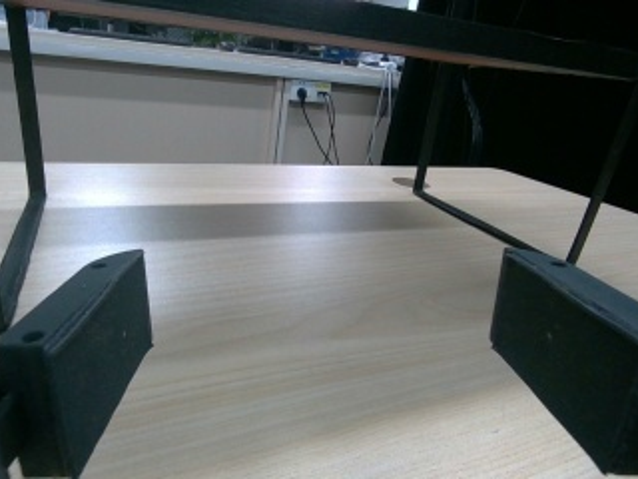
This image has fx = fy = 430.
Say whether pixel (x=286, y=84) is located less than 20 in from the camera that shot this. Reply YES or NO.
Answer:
NO
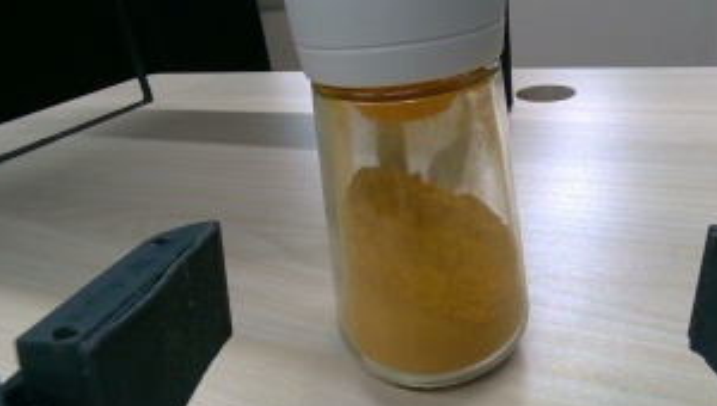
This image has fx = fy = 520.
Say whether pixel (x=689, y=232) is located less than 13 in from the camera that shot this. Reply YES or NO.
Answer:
YES
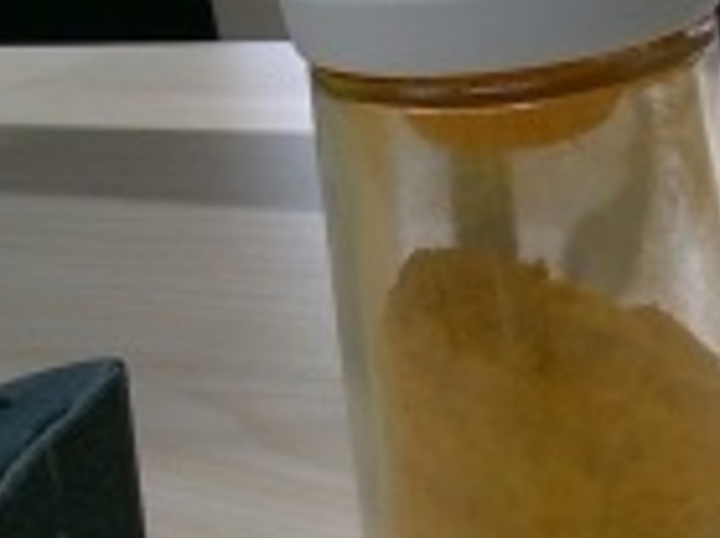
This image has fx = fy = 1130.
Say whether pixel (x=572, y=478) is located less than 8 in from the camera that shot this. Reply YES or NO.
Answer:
YES
